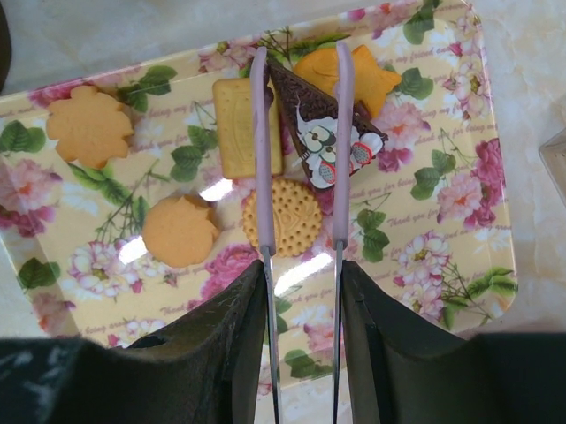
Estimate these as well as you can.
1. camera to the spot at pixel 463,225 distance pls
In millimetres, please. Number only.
251
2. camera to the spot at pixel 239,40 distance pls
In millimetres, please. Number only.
209
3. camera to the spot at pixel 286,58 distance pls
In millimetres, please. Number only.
225
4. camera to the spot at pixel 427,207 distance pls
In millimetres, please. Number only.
246
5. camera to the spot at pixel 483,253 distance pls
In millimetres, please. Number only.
256
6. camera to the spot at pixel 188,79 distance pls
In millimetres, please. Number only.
224
